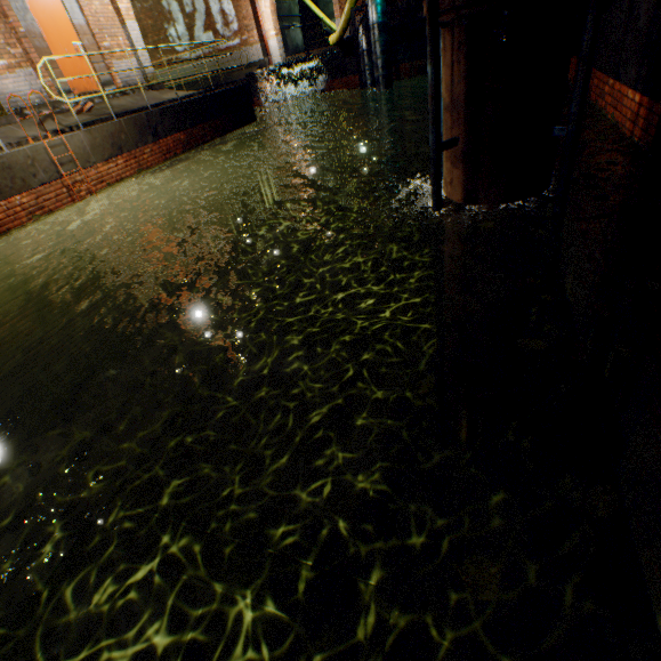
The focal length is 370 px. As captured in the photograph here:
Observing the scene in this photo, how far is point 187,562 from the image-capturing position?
5409 mm

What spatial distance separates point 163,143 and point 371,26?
8.54 m

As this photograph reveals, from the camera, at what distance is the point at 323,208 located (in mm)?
15983

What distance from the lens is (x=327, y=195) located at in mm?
17498

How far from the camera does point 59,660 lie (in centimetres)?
486

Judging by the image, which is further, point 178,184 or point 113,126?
point 178,184

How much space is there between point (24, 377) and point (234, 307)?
16.3 feet

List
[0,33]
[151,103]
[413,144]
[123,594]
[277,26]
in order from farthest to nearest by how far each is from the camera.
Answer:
[277,26]
[413,144]
[151,103]
[0,33]
[123,594]

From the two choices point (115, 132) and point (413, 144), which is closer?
point (115, 132)

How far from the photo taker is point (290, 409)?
759 cm

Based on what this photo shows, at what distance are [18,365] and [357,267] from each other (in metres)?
8.83

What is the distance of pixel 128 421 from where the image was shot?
7670mm

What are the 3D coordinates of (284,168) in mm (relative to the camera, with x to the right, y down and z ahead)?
(-2492, -8870, 19812)

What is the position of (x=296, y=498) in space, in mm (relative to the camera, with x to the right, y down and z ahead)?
(-556, 2722, 5976)

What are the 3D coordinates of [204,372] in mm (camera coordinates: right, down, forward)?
(-2961, 989, 8619)

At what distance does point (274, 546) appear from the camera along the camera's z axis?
5.34 m

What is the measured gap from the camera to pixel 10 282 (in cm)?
686

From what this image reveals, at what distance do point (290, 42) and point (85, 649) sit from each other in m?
26.2

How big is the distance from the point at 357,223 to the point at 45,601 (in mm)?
13583

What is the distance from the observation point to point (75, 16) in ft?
31.7

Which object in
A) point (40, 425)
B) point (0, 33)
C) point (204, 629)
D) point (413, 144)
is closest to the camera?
point (204, 629)

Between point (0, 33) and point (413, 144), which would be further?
point (413, 144)

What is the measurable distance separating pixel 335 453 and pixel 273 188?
12.3 m
